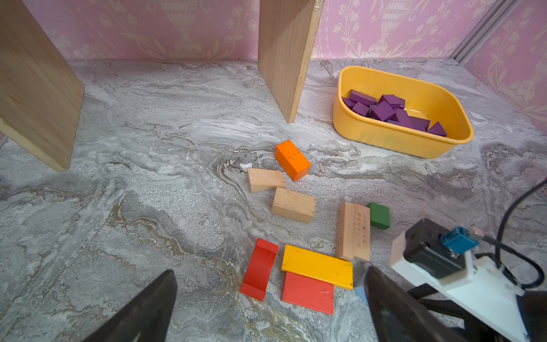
(1) Is the tan block located at (293, 205) on the gripper's line, within 5 cm?
Solution: No.
(2) Must the end effector translate rightward to align with the purple cube located at (357, 96)?
Solution: Yes.
(3) if the hand moves 33 cm straight ahead, does it still fall short of the tan block located at (293, 205)
Solution: No.
(4) Give the vertical distance between the gripper's pointing direction and the purple cube located at (357, 96) in the hand-mounted camera view.
Solution: Up: 2.7 cm.
